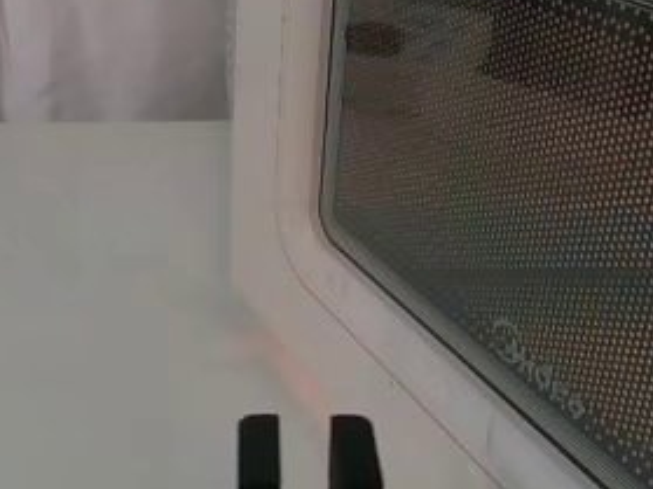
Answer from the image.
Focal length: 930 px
Depth of the surface at 223,230 from the viewer? A rough figure will do.
Its depth is about 49 cm.
Depth of the surface at 1,253 from the viewer? A rough figure will do.
Its depth is about 46 cm.
Depth of the surface at 569,78 from the viewer? A rough figure will do.
Its depth is about 22 cm.
Depth of the surface at 314,157 from the viewer? A rough figure will do.
Its depth is about 34 cm.
Depth of the surface at 307,5 from the viewer? A rough figure will do.
Its depth is about 32 cm.
Depth of the surface at 616,265 from the viewer? A rough figure will do.
Its depth is about 23 cm.
Is the surface at 576,434 nearer than 37 cm to the camera or not? True or false?
True
Now find how far the surface at 616,265 is from the surface at 314,157. A rough figure will do.
Best guess: 14 cm.
